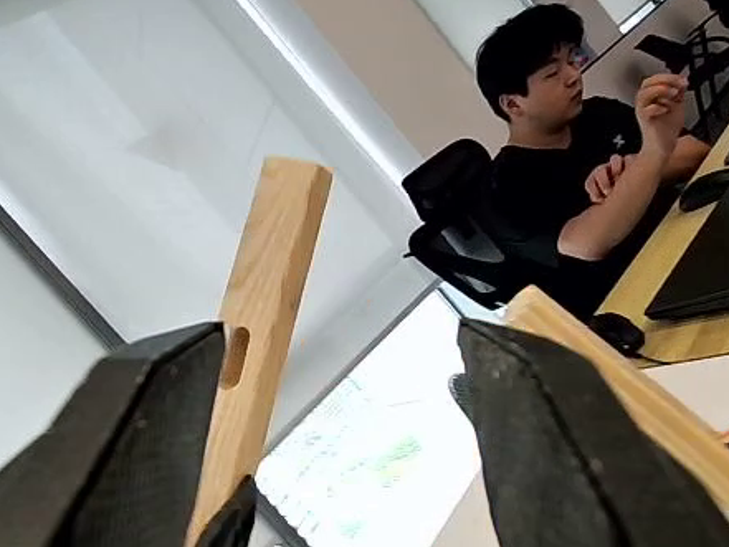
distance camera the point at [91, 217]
53.3 inches

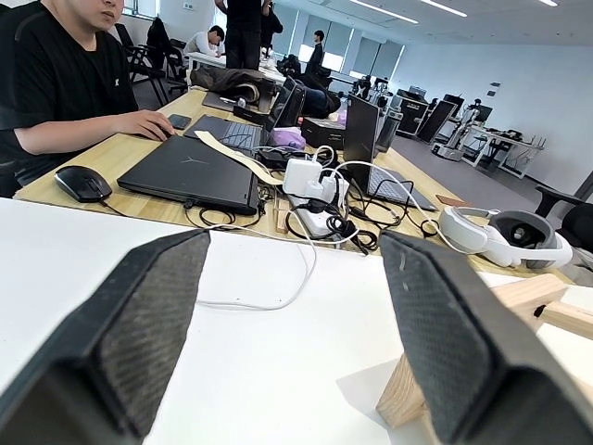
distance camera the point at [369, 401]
12.2 inches

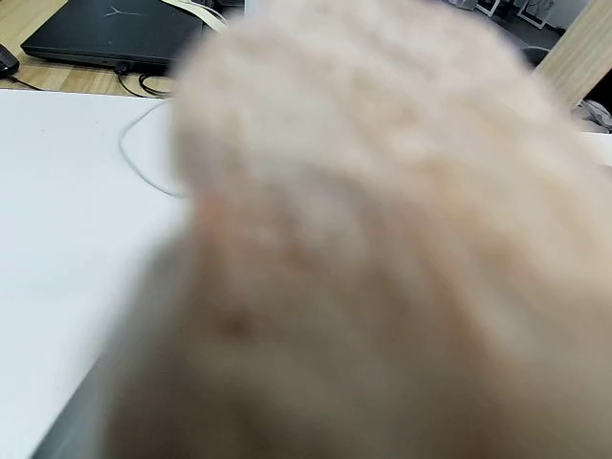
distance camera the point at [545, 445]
3.3 inches

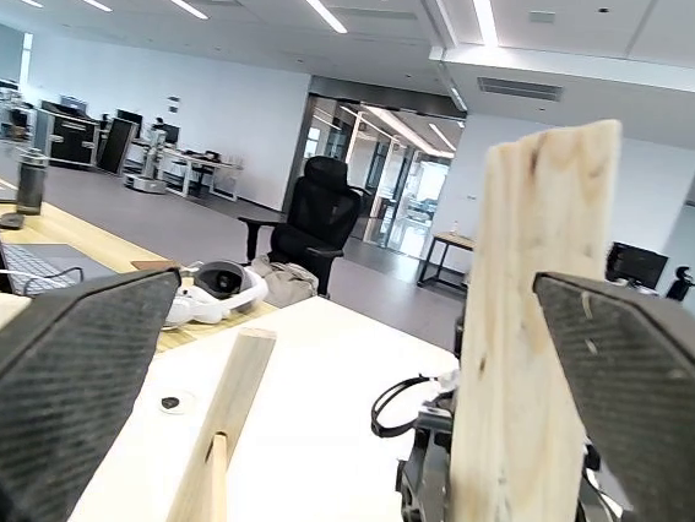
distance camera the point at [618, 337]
2.5 inches

